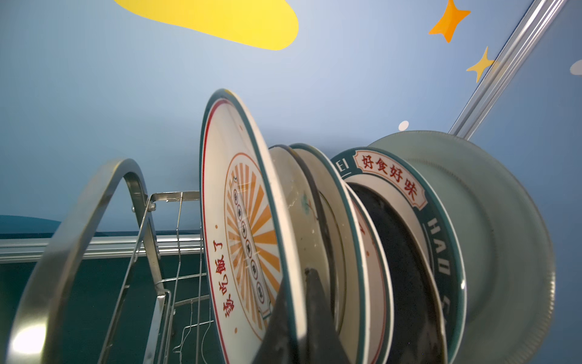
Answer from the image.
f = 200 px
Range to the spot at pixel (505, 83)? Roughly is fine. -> I'd say 18 inches.
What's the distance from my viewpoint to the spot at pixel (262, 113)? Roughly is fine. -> Maybe 16 inches.
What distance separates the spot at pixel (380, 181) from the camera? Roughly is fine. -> It's roughly 8 inches from the lens.
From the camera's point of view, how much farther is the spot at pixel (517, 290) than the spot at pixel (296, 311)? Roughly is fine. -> By about 3 inches.
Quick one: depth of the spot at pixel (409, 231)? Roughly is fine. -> That's 5 inches.
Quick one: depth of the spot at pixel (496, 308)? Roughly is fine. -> It's roughly 6 inches from the lens.
